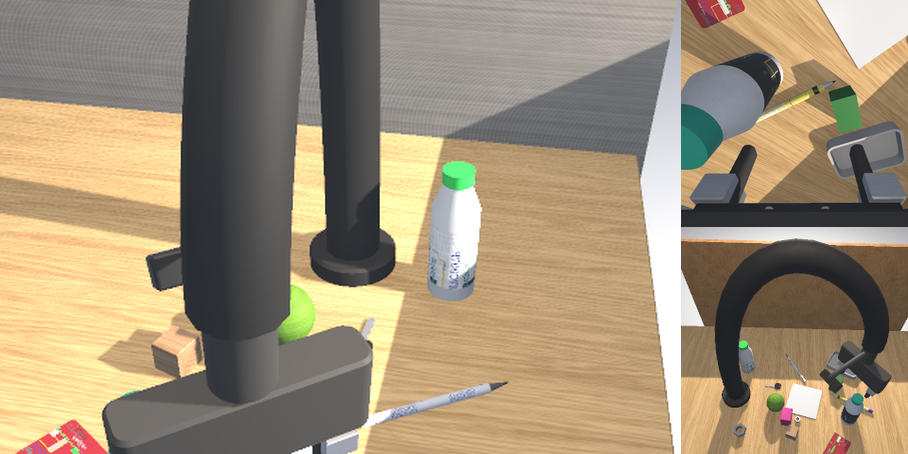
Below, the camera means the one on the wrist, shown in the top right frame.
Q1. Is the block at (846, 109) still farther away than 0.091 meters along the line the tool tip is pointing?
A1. Nope

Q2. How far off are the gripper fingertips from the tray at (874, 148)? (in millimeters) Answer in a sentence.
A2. From the fingertips, the distance to the tray at (874, 148) comes to 146 millimeters.

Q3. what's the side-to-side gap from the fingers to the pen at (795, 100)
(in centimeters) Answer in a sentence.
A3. In the left-right direction, the pen at (795, 100) is displaced from the claw by 1.3 centimeters to the left.

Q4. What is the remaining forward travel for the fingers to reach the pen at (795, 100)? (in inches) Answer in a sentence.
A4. Counting only the direction the gripper points, the pen at (795, 100) is ahead of the jaw tips by 2.7 inches.

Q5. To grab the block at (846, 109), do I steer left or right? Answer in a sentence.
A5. Aligning the TCP with the block at (846, 109) requires a shift to the right.

